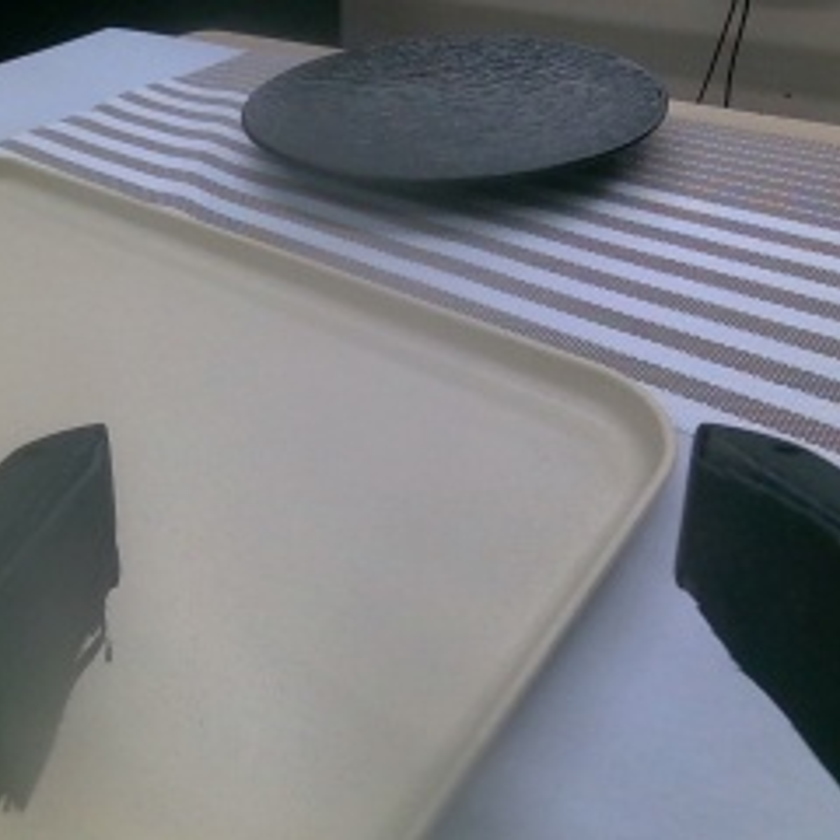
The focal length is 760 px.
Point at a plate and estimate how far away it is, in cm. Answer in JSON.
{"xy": [456, 103], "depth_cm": 40.8}
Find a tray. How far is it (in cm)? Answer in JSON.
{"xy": [288, 404], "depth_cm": 23.3}
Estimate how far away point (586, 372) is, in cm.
22.1
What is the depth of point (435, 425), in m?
0.220
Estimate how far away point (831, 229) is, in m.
0.296
